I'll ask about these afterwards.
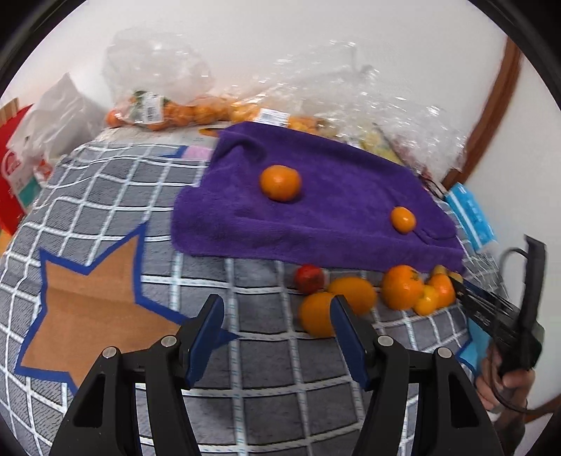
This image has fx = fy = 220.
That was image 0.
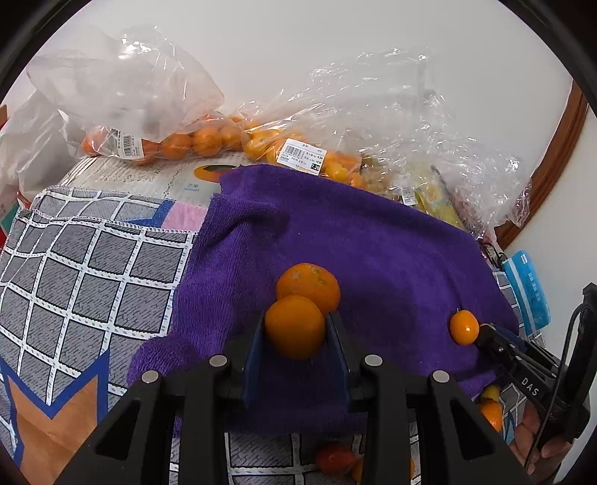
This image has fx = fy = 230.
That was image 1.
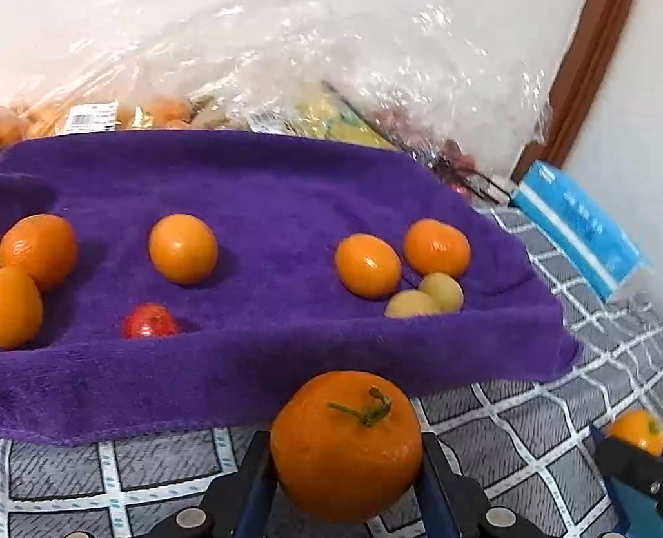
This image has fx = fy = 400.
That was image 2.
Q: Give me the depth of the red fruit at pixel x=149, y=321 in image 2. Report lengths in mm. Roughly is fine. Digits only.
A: 133
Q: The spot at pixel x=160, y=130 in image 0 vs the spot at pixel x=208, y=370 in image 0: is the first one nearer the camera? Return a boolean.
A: False
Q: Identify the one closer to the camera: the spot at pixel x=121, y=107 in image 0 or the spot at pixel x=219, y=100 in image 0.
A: spot at pixel x=121, y=107 in image 0
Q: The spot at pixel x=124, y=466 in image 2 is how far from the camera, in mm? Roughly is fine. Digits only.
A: 107
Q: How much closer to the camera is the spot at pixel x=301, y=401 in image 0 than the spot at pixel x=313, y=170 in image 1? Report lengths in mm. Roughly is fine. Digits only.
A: 151
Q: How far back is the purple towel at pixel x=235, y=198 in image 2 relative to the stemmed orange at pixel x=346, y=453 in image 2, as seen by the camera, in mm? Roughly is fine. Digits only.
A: 179
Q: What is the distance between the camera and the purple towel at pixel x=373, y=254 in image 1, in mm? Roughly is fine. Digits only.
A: 223
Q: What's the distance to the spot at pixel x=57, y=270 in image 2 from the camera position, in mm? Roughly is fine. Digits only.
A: 150
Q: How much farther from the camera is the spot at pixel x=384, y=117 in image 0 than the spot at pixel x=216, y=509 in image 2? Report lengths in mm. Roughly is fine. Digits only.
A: 273
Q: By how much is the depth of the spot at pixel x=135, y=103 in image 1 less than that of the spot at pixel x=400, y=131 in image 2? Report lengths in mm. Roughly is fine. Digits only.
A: 248
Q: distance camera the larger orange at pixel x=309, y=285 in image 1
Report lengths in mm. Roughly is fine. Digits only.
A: 138
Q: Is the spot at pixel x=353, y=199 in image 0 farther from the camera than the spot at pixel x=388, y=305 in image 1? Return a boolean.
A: True
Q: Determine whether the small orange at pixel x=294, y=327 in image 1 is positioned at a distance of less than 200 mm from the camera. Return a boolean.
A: True
